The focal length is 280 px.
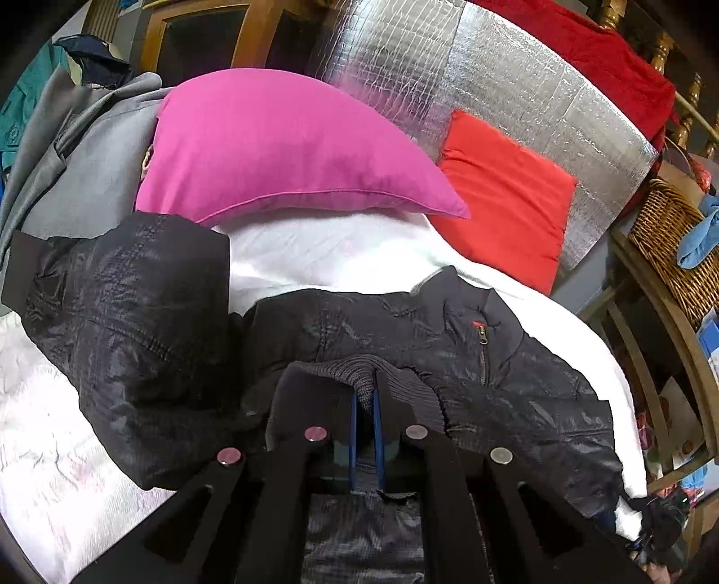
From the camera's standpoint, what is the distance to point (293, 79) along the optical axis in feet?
0.973

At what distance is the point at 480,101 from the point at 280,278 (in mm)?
699

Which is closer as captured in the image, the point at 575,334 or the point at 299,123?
the point at 299,123

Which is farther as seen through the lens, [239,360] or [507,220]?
[507,220]

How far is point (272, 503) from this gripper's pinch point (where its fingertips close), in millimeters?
85

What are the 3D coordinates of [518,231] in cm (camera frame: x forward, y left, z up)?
(57.6, -39.0, 18.8)

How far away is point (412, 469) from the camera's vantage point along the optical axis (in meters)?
0.066

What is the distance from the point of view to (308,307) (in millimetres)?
287

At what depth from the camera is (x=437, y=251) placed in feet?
1.455

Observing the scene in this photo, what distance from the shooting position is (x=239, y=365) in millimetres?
213

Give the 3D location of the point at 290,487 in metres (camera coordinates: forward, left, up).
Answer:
(0.055, 0.016, -0.043)

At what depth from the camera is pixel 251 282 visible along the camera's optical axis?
0.318 meters

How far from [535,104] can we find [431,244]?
580 millimetres

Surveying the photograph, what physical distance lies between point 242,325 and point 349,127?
0.259 m

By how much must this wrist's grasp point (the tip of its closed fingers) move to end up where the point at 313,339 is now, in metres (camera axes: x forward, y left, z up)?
(0.130, 0.043, 0.005)

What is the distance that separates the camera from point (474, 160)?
0.582m

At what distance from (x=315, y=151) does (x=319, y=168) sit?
1.9 centimetres

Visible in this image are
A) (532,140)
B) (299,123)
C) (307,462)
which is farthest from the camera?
(532,140)

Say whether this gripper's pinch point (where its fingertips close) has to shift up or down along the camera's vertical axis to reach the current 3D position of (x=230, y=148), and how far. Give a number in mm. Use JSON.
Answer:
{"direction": "up", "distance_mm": 197}

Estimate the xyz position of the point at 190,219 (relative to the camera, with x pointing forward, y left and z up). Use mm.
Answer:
(228, 168, 89)

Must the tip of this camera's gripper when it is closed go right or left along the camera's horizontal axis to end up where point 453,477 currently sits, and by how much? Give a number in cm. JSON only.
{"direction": "right", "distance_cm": 2.4}

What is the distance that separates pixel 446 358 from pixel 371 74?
746 millimetres

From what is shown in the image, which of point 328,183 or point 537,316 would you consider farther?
point 537,316

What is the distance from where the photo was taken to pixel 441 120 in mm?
608

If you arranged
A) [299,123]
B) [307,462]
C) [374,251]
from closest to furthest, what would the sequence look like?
[307,462] → [299,123] → [374,251]

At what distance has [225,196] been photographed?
232 millimetres

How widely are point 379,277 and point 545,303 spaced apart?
0.408 metres
